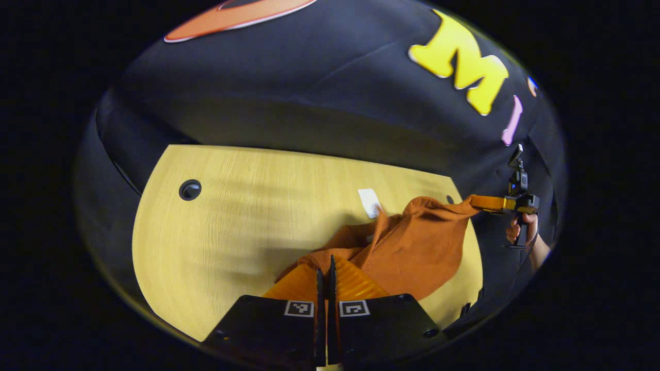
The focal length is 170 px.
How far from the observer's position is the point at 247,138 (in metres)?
0.31

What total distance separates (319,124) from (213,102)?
0.21m

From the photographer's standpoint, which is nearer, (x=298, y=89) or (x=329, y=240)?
(x=298, y=89)

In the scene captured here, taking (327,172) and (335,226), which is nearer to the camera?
(335,226)

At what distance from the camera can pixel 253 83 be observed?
7.50 inches

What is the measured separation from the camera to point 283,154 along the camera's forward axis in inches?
15.61

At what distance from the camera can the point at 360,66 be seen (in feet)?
0.63

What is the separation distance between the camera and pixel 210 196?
0.28 m

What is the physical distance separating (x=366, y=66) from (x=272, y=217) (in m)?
0.36

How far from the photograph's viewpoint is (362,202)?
40.9cm

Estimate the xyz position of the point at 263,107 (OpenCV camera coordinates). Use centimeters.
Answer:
(-11.6, -16.3, 24.3)

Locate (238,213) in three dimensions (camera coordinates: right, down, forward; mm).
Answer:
(-178, 55, 288)

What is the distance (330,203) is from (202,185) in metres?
0.30

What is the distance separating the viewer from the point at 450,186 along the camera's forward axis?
0.62m

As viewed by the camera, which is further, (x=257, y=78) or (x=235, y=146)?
(x=235, y=146)

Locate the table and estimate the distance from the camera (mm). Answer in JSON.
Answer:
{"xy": [232, 206], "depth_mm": 291}

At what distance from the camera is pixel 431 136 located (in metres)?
0.36

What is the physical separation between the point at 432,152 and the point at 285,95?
0.46 metres

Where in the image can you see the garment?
(412, 247)
